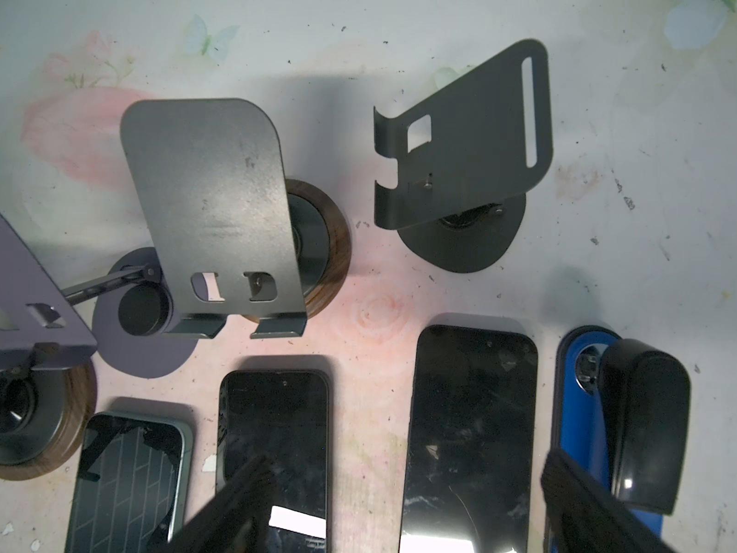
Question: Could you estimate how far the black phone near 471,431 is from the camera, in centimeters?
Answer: 17cm.

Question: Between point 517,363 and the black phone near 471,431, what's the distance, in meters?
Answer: 0.05m.

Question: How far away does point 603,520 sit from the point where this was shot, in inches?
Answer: 2in.

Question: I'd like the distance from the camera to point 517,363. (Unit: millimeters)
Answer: 174mm.

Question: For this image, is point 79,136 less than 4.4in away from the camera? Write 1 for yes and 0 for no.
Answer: 0

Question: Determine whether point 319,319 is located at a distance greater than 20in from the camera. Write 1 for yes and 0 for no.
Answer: 0

